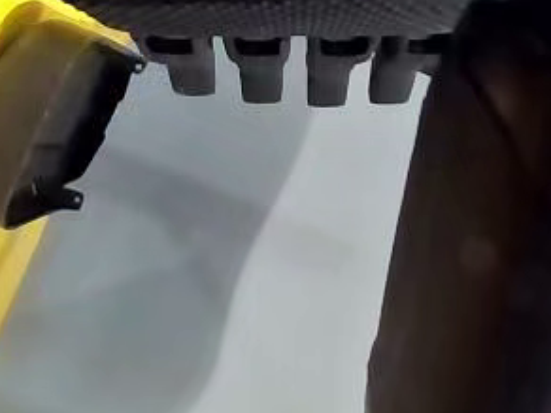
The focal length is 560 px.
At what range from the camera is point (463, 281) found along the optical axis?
0.052 meters

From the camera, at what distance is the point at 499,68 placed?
0.152 ft

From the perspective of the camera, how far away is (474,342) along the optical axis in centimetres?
5.1

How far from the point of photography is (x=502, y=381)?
50 mm

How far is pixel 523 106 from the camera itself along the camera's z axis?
0.044 metres

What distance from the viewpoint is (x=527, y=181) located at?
0.145 ft

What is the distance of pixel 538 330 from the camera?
1.83 inches

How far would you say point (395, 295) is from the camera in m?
0.063

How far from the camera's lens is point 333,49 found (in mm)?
102
